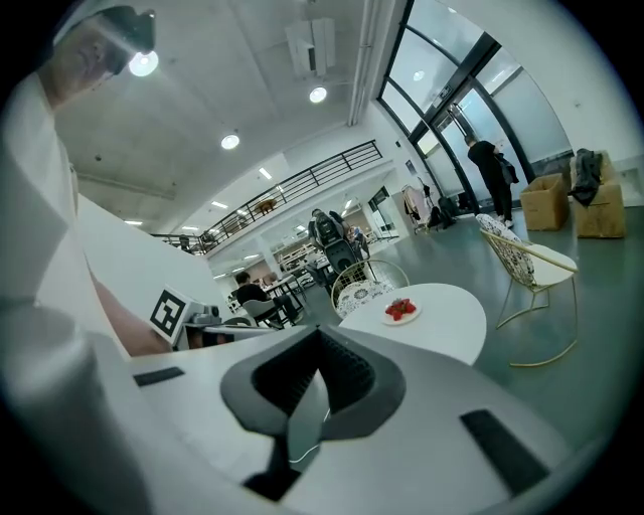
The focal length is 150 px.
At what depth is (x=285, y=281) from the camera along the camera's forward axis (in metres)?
2.95

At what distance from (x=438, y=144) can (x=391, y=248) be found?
3.17 metres

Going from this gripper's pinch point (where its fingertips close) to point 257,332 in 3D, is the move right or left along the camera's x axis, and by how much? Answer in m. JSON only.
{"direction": "left", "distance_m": 0.087}

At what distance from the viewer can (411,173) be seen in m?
3.88

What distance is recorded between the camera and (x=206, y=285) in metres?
3.08

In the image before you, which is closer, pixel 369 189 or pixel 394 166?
pixel 394 166

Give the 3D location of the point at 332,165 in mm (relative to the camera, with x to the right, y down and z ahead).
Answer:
(382, -3083, 4821)

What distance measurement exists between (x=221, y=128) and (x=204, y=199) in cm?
283.3

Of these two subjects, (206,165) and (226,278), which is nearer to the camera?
(206,165)

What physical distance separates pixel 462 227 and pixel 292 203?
471.4 cm

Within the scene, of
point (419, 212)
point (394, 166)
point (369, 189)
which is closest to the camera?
point (419, 212)

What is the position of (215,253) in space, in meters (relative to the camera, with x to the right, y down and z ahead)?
(-3.998, -0.021, 5.101)

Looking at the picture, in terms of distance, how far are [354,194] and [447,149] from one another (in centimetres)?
323.1

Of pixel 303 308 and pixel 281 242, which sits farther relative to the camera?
pixel 281 242

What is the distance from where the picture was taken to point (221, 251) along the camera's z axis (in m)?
5.10

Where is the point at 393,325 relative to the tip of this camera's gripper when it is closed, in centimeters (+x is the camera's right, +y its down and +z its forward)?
(23.0, 16.6, 31.3)

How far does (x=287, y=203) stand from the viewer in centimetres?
477.9

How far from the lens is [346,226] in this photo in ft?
6.46

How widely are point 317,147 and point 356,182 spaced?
6.469ft

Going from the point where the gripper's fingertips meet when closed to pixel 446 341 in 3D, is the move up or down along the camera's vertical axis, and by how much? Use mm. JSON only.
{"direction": "down", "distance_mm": 149}

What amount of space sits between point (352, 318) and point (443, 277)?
1991mm

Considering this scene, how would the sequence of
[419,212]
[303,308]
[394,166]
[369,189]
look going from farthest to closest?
1. [369,189]
2. [394,166]
3. [419,212]
4. [303,308]

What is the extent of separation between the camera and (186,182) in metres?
4.18

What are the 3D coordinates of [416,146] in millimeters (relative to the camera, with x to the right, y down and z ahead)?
(2724, -3121, 3424)

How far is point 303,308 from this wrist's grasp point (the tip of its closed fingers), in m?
3.32

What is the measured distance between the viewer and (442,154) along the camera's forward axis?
2.81 m

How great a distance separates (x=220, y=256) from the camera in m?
5.23
